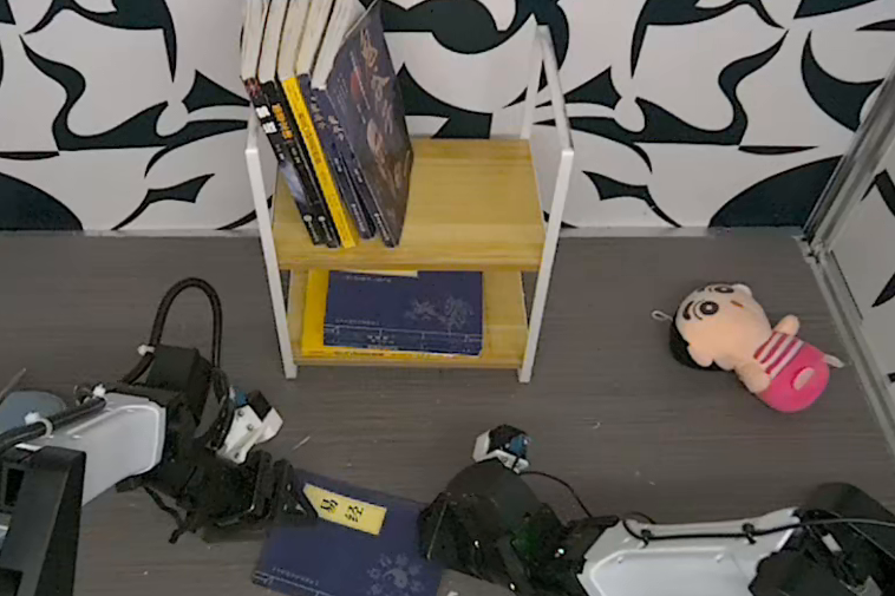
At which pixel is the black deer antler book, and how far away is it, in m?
(305, 169), 0.860 m
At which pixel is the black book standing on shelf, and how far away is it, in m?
(259, 91), 0.798 m
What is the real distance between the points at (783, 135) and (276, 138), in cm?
72.1
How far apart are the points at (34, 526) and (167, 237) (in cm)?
75.8
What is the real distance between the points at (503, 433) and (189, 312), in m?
0.334
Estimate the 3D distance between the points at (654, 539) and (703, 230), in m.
0.780
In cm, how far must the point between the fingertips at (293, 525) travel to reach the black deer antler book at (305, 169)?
36.6
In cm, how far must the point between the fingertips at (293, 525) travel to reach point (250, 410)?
12.9
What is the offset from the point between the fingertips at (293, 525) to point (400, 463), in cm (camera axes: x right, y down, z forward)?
11.5, -5.3, 8.0
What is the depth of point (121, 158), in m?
1.195
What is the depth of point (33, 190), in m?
1.226
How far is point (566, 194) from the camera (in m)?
0.842
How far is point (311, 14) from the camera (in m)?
0.863
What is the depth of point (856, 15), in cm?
104.0
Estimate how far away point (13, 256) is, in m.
1.267
